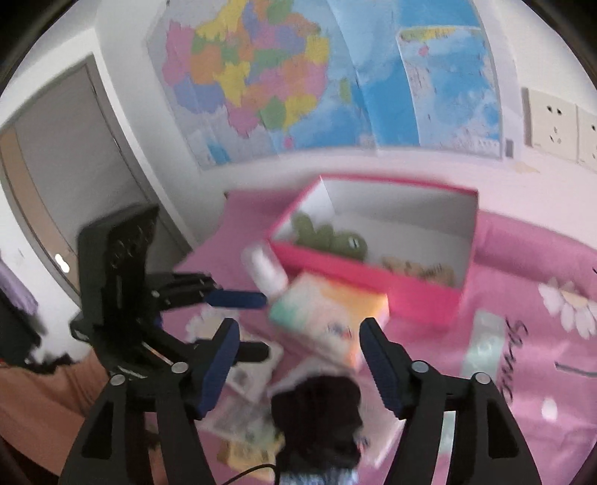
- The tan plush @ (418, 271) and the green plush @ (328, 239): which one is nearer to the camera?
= tan plush
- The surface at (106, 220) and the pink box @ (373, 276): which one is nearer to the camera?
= surface at (106, 220)
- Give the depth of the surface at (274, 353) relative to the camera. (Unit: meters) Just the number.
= 0.272
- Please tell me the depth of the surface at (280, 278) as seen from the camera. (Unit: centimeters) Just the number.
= 30.6
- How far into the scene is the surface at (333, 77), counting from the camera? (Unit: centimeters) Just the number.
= 27.6
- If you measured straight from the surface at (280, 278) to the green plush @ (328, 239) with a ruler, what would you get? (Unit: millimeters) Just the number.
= 94
